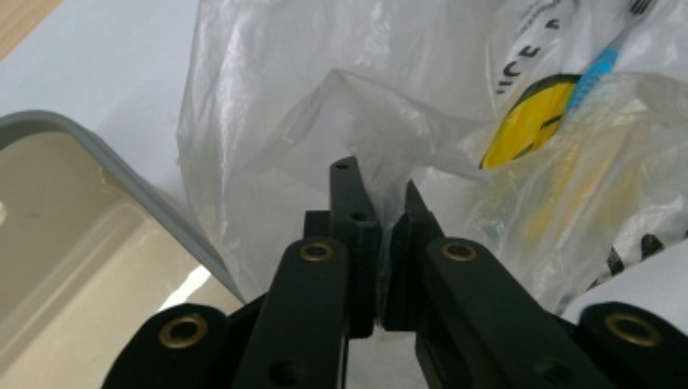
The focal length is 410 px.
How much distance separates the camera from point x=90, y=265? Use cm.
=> The distance between the lens and point x=90, y=265 is 23.0 centimeters.
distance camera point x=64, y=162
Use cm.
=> The camera is separated from point x=64, y=162 by 19.1 centimeters.
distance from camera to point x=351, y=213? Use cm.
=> The z-distance from the camera to point x=351, y=213 is 8.7 centimeters.
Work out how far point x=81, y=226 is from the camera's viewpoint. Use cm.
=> The distance between the lens and point x=81, y=226 is 22.8 centimeters.
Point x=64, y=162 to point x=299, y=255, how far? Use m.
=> The segment joining point x=64, y=162 and point x=299, y=255 has a length of 0.174 meters.
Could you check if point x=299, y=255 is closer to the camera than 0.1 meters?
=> Yes
